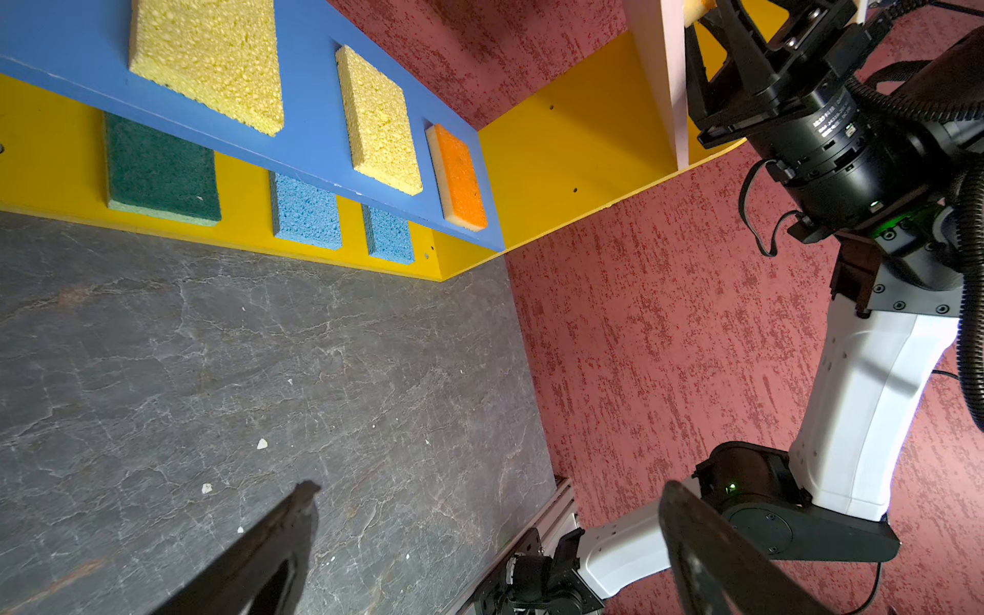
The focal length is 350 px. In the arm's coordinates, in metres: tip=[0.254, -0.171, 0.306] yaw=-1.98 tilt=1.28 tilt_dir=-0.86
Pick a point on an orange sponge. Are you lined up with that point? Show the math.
Orange sponge: pixel (463, 206)
Spot straight below the gripper: (122, 534)
Error right in the picture ≈ 0.140 m
Error up in the picture ≈ 0.318 m
Picture right, in the arm's axes = (cos(yaw), sin(yaw)) = (cos(-1.98), sin(-1.98)) = (-0.398, -0.917)
Picture up, in the arm's axes = (-sin(yaw), cos(yaw)) = (0.917, -0.398)
Move = error right · picture right + error up · picture up = 0.140 · (-0.398, -0.917) + 0.318 · (0.917, -0.398) = (0.236, -0.255) m
New position = tip + move = (0.254, -0.171) + (0.236, -0.255) = (0.490, -0.426) m
Length of the move = √(0.236² + (-0.255)²) = 0.347 m
Lined up (within 0.02 m)? 0.347 ≥ 0.02, so no
